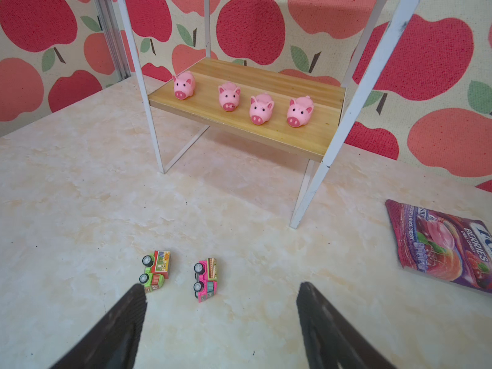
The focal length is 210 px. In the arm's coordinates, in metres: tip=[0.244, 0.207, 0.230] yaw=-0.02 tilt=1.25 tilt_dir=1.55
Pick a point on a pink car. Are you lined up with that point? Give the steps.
Pink car: pixel (206, 279)
Spot straight below the gripper: (218, 357)
Error right in the image ≈ -0.017 m
Error up in the image ≈ 0.077 m
Image right, in the arm's axes = (cos(yaw), sin(yaw)) = (cos(-0.02), sin(-0.02)) = (1.000, -0.020)
Image up, in the arm's axes = (-sin(yaw), cos(yaw)) = (0.020, 1.000)
Move = error right × image right + error up × image up = -0.017 × (1.000, -0.020) + 0.077 × (0.020, 1.000) = (-0.015, 0.077) m
Goal = tip + move = (0.244, 0.207) + (-0.015, 0.077) = (0.229, 0.284) m
Distance to move = √((-0.015)² + 0.077²) = 0.078 m
Lined up (within 0.02 m)? 0.078 ≥ 0.02, so no
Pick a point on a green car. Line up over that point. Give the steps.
Green car: pixel (156, 270)
Spot straight below the gripper: (218, 357)
Error right in the image ≈ -0.088 m
Error up in the image ≈ 0.087 m
Image right, in the arm's axes = (cos(yaw), sin(yaw)) = (cos(-0.02), sin(-0.02)) = (1.000, -0.020)
Image up, in the arm's axes = (-sin(yaw), cos(yaw)) = (0.020, 1.000)
Move = error right × image right + error up × image up = -0.088 × (1.000, -0.020) + 0.087 × (0.020, 1.000) = (-0.086, 0.089) m
Goal = tip + move = (0.244, 0.207) + (-0.086, 0.089) = (0.158, 0.296) m
Distance to move = √((-0.086)² + 0.089²) = 0.124 m
Lined up before the move (within 0.02 m)? 0.124 ≥ 0.02, so no
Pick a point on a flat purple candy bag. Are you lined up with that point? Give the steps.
Flat purple candy bag: pixel (450, 249)
Spot straight below the gripper: (218, 357)
Error right in the image ≈ 0.349 m
Error up in the image ≈ 0.111 m
Image right, in the arm's axes = (cos(yaw), sin(yaw)) = (cos(-0.02), sin(-0.02)) = (1.000, -0.020)
Image up, in the arm's axes = (-sin(yaw), cos(yaw)) = (0.020, 1.000)
Move = error right × image right + error up × image up = 0.349 × (1.000, -0.020) + 0.111 × (0.020, 1.000) = (0.351, 0.104) m
Goal = tip + move = (0.244, 0.207) + (0.351, 0.104) = (0.595, 0.311) m
Distance to move = √(0.351² + 0.104²) = 0.366 m
Lined up (within 0.02 m)? 0.366 ≥ 0.02, so no
